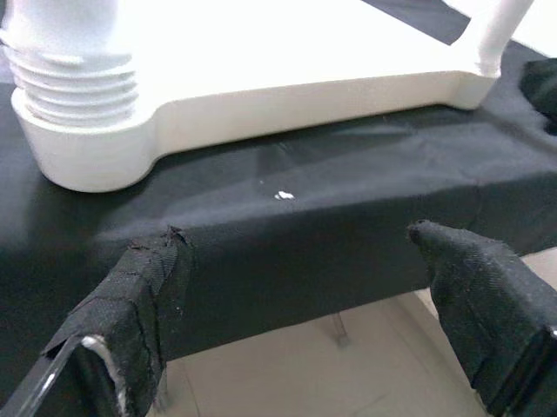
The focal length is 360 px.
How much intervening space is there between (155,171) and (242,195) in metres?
0.051

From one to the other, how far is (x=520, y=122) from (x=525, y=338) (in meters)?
0.362

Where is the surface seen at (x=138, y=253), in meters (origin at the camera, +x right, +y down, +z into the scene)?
(-0.032, 0.010, 0.082)

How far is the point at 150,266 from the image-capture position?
7.7cm

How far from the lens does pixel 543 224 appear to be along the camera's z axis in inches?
12.89

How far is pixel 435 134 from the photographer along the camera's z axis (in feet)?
0.970

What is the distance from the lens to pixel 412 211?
0.236 metres

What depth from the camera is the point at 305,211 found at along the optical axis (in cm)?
20.1

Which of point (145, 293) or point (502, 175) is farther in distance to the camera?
point (502, 175)

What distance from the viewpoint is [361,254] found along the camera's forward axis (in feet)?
0.797

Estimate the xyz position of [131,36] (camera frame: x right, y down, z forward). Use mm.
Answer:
(-62, -73, 149)

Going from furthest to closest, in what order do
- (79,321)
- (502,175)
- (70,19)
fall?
(502,175)
(70,19)
(79,321)

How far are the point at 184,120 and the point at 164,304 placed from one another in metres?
0.142

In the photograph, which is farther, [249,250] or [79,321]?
[249,250]

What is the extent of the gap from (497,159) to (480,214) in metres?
0.051

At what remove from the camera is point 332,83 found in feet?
0.829

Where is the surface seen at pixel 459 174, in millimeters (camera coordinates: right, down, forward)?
(135, -26, 259)

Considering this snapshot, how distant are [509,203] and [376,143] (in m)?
0.124

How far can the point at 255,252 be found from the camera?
0.666 feet

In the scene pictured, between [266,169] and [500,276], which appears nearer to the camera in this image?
[500,276]

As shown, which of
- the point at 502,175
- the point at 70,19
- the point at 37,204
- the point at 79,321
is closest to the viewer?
the point at 79,321

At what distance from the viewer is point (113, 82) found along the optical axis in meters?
0.149
